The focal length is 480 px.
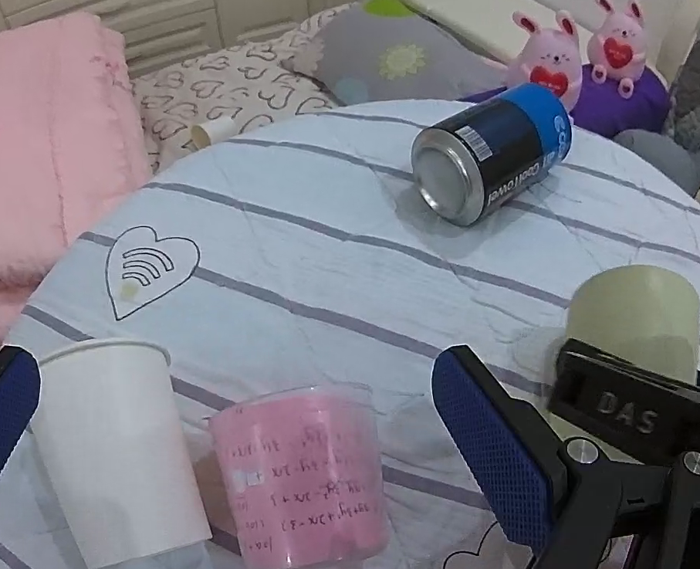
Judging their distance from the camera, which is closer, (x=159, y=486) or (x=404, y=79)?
(x=159, y=486)

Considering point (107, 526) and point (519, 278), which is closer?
point (107, 526)

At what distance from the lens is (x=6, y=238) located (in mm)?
504

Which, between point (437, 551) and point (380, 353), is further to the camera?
point (380, 353)

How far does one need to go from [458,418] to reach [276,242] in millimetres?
201

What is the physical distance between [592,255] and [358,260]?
0.521 feet

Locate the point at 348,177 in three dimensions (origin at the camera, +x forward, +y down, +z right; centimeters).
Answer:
(32.3, -7.3, 0.0)

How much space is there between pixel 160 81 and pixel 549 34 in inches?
42.39

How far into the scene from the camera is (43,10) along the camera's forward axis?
3.895ft

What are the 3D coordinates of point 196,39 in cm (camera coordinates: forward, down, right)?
(157.7, -93.5, -55.9)

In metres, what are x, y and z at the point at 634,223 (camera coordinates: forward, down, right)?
(0.307, -0.034, 0.215)

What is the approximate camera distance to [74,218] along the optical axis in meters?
0.57

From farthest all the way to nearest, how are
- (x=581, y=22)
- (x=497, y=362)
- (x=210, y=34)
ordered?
(x=210, y=34), (x=581, y=22), (x=497, y=362)

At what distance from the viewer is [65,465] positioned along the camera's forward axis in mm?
145

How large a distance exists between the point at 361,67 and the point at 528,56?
54.6 centimetres

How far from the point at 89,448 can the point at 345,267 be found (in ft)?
0.57

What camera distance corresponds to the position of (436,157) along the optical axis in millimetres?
277

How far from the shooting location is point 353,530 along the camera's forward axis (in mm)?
152

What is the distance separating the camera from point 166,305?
0.25m

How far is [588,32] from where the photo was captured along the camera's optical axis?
1.06 meters

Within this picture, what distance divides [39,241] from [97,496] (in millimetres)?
513

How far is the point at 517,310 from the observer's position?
0.868 feet

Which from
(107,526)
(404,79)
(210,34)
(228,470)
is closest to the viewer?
(107,526)
